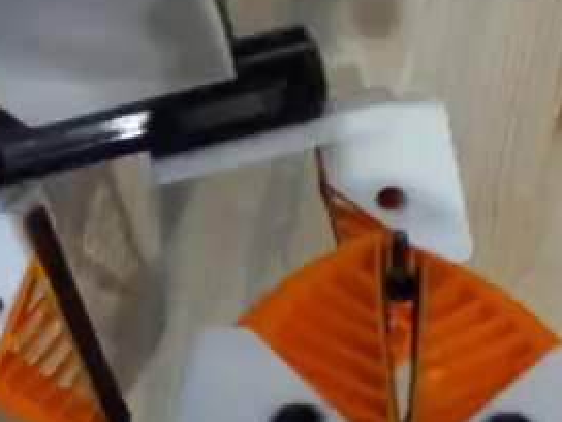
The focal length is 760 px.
Question: What is the depth value of the spot at pixel (x=476, y=305) (m)? Answer in a sentence.
Answer: The distance between the lens and the spot at pixel (x=476, y=305) is 0.17 m.

Question: What is the depth value of the white holder located at (x=401, y=181) (m)? Answer in a sentence.
Answer: The distance between the lens and the white holder located at (x=401, y=181) is 0.23 m.

Question: What is the depth value of the spot at pixel (x=346, y=284) (m)? Answer in a sentence.
Answer: The distance between the lens and the spot at pixel (x=346, y=284) is 0.18 m.

Question: What is the depth value of the spot at pixel (x=110, y=234) (m)? Answer in a sentence.
Answer: The distance between the lens and the spot at pixel (x=110, y=234) is 0.42 m.

Question: What is the depth value of the spot at pixel (x=451, y=112) (m)? Answer in a sentence.
Answer: The distance between the lens and the spot at pixel (x=451, y=112) is 0.41 m.

Question: What is the depth value of the spot at pixel (x=387, y=110) (m)? Answer in a sentence.
Answer: The distance between the lens and the spot at pixel (x=387, y=110) is 0.21 m.

Question: Q: distance between the spot at pixel (x=346, y=284) and the white holder located at (x=401, y=181) (m)? Answer in a sentence.
Answer: Taking depth into account, the spot at pixel (x=346, y=284) and the white holder located at (x=401, y=181) are 0.06 m apart.

Question: Checking: how far is the spot at pixel (x=387, y=110) from the spot at pixel (x=110, y=234) (m)? Answer in a sentence.
Answer: Between the spot at pixel (x=387, y=110) and the spot at pixel (x=110, y=234), the distance is 0.24 m.

